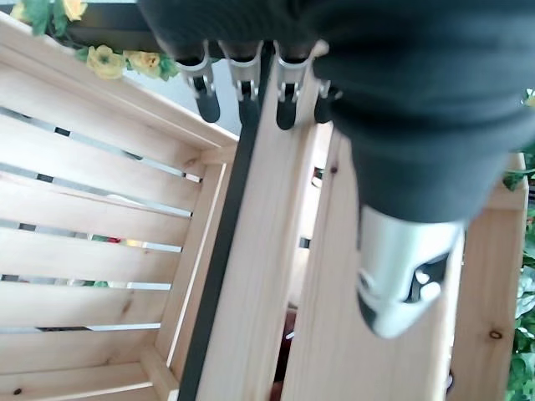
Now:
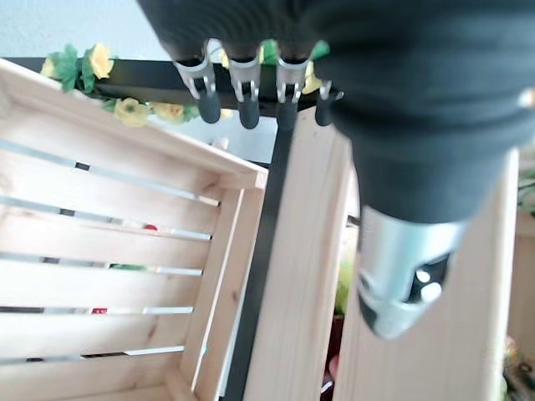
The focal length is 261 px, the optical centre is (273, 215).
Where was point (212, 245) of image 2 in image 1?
[192, 222]
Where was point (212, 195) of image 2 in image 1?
[194, 171]
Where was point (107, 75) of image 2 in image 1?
[79, 17]
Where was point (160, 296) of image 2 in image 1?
[137, 270]
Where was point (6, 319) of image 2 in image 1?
out of view
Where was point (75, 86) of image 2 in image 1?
[46, 31]
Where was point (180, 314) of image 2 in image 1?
[157, 290]
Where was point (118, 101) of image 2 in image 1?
[91, 49]
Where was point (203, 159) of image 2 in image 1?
[185, 128]
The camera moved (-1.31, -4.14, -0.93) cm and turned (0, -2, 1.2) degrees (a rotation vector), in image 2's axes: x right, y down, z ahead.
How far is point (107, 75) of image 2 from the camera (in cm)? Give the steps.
Match in image 1: (79, 17)
Lens distortion: small
With the camera's turn undone = (79, 17) rotated by (0, 2, -1.2) degrees = (89, 26)
Shift in y = 26 - 75 = -49 px
Pixels from centre = 26 - 215 = -189 px
Depth = (focal length * move down - pixels from centre * move ahead) / shift = (261 * (-4.14) - (-189) * (-0.93)) / (-49) = (-1080.54 - 175.77) / (-49) = -1256.31 / (-49) = 25.6 cm
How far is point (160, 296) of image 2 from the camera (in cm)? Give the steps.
Match in image 1: (137, 270)
Lens distortion: small
With the camera's turn undone = (137, 270) rotated by (0, 2, -1.2) degrees = (150, 272)
Shift in y = 272 - 296 = -24 px
Pixels from centre = 272 - 215 = 57 px
Depth = (focal length * move down - pixels from centre * move ahead) / shift = (261 * (-4.14) - 57 * (-0.93)) / (-24) = (-1080.54 - (-53.01)) / (-24) = -1027.53 / (-24) = 42.8 cm
